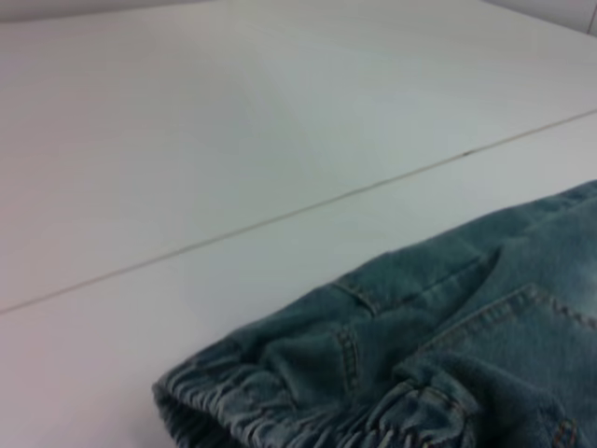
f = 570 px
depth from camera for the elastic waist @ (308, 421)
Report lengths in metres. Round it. 0.25 m.
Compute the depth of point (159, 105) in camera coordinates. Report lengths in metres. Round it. 0.58 m.
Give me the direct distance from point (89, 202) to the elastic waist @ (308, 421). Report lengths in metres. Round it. 0.27 m.
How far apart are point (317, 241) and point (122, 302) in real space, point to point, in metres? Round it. 0.14 m.
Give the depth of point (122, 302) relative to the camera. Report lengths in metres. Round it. 0.35 m.
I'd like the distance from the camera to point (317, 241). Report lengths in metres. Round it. 0.41 m.
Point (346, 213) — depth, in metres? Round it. 0.44 m.
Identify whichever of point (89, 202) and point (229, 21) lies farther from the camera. Point (229, 21).
